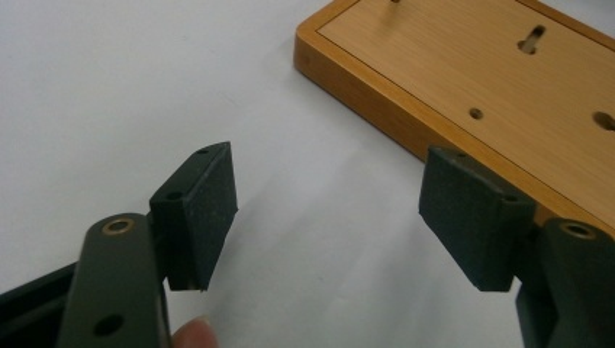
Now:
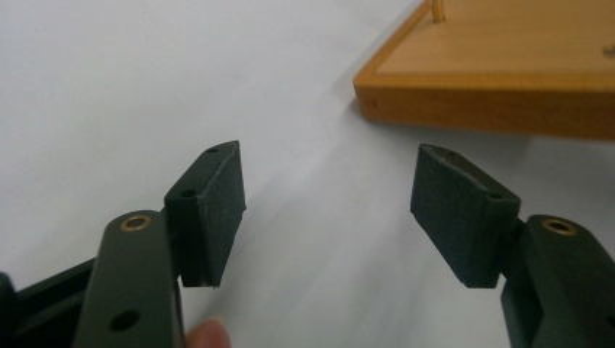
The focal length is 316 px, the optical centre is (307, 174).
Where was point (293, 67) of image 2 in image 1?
[241, 28]
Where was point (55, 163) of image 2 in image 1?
[7, 112]
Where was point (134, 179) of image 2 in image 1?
[79, 125]
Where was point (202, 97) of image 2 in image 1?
[150, 56]
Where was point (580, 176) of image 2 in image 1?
hidden
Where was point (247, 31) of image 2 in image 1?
out of view
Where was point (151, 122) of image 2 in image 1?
[100, 78]
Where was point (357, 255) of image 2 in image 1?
[288, 189]
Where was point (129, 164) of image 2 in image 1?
[76, 113]
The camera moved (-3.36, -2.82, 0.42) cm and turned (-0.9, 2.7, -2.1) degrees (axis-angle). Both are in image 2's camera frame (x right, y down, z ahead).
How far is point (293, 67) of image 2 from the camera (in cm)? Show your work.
Match in image 1: (241, 28)
Lens distortion: small
Corrected for the turn = (241, 28) rotated by (0.9, -2.7, 2.1) degrees = (230, 18)
Shift in x = 230 - 293 = -63 px
Pixels from centre = 230 - 307 = -77 px
Depth = (focal length · move right - pixels from centre · move ahead) / shift = (316 · (-3.36) - (-77) · 0.42) / (-63) = (-1061.76 - (-32.34)) / (-63) = -1029.42 / (-63) = 16.3 cm
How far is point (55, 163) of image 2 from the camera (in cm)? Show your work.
Match in image 1: (7, 112)
Lens distortion: small
Corrected for the turn = (7, 112) rotated by (0.9, -2.7, 2.1) degrees = (-21, 92)
Shift in x = -21 - 55 = -76 px
Pixels from centre = -21 - 307 = -328 px
Depth = (focal length · move right - pixels from centre · move ahead) / shift = (316 · (-3.36) - (-328) · 0.42) / (-76) = (-1061.76 - (-137.76)) / (-76) = -924 / (-76) = 12.2 cm
